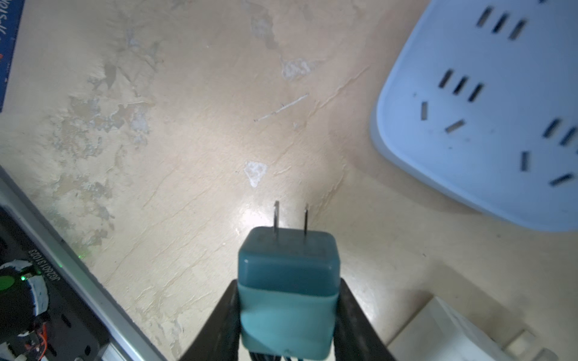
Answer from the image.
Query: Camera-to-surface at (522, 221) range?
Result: 8.4cm
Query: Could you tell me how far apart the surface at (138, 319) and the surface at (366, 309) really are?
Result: 19.6cm
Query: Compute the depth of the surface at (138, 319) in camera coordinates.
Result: 18.3cm
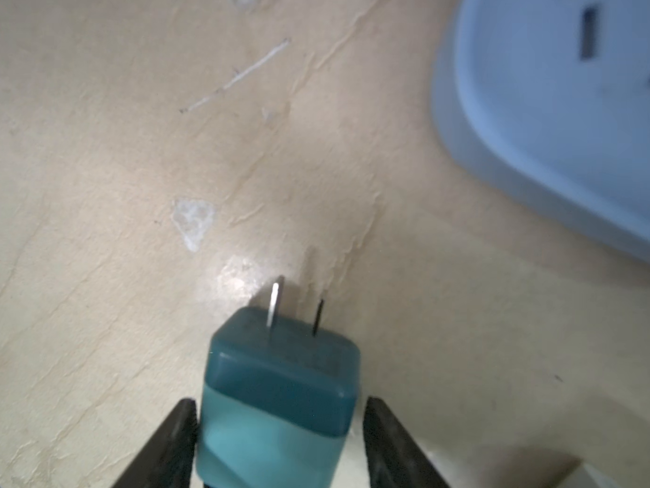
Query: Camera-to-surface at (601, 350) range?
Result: 9.4cm
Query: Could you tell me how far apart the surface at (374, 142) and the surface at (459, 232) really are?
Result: 3.3cm
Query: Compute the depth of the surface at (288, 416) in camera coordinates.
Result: 8.1cm
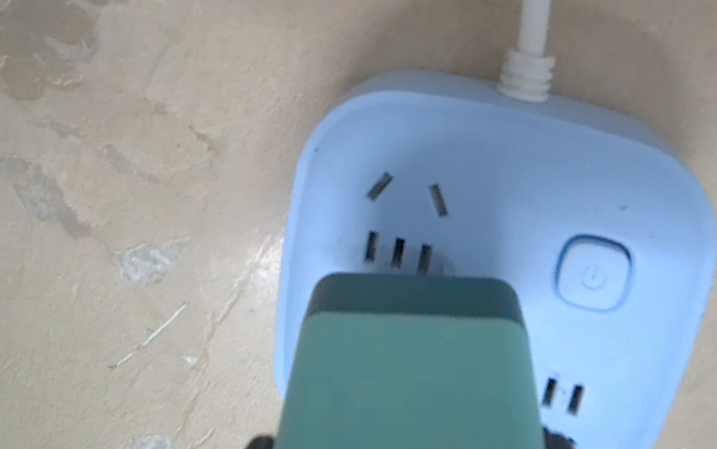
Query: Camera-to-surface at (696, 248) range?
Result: 12.1cm
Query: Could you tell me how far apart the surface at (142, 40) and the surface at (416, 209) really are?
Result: 9.2cm
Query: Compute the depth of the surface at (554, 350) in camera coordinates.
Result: 13.8cm
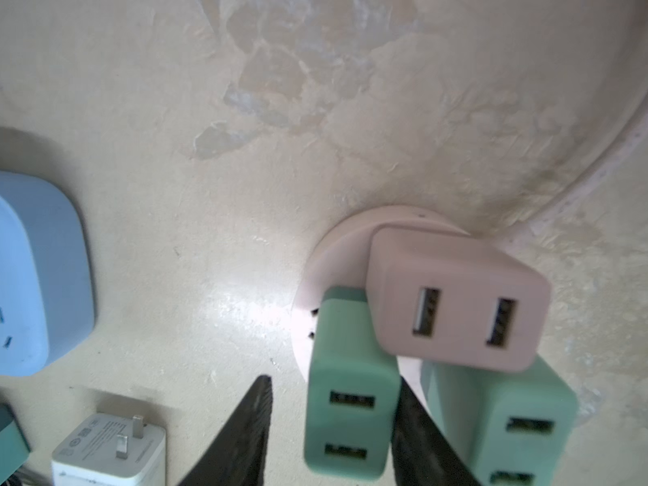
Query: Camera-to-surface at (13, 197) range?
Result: 12.6cm
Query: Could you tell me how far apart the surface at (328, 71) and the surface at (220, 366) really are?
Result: 16.4cm
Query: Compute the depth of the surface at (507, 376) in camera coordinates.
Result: 7.5cm
